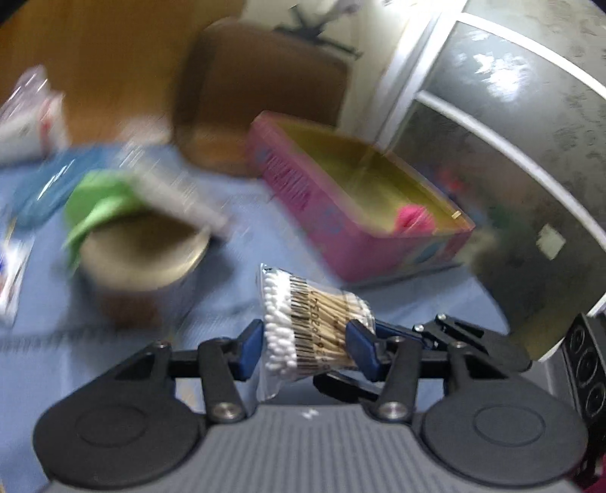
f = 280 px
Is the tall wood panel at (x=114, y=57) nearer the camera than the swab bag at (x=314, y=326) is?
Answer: no
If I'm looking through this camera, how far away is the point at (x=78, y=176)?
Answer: 23.9 centimeters
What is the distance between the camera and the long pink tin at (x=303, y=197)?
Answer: 30.8 centimeters
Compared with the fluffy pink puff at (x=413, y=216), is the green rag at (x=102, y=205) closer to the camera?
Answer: yes
